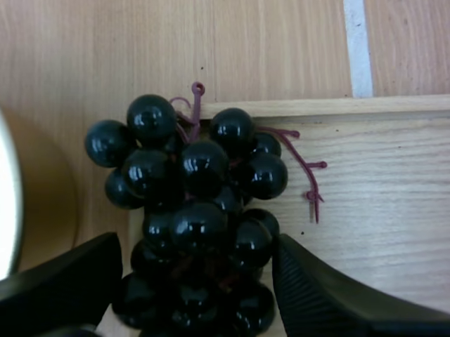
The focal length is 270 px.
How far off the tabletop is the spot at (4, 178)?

7.3 centimeters

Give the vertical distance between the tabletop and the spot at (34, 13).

0.0 centimeters

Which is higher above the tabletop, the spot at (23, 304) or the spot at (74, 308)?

The spot at (23, 304)

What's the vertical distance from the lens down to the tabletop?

15.8 centimeters

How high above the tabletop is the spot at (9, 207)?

7.2 centimeters

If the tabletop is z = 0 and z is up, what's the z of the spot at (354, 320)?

10.1 centimeters

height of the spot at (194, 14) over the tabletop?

0.0 centimeters

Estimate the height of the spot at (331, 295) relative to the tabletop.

9.0 centimeters

